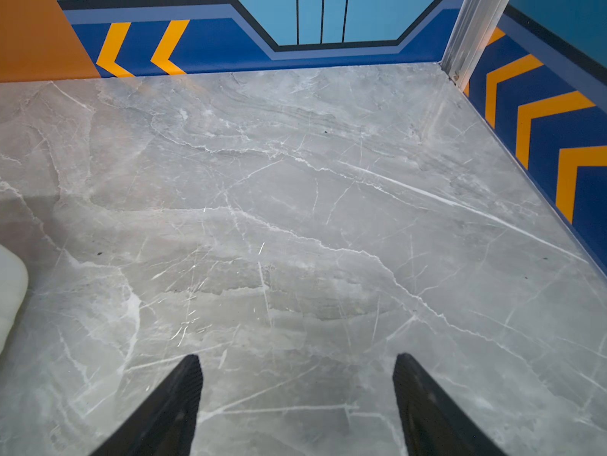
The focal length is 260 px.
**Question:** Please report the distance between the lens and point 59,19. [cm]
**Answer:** 35 cm.

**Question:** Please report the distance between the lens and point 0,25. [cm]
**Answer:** 35 cm.

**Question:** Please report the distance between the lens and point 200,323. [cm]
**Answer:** 19 cm.

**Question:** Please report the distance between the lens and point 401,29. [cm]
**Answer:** 40 cm.

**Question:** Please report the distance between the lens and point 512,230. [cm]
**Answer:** 24 cm.

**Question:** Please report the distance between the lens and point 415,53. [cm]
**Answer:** 43 cm.

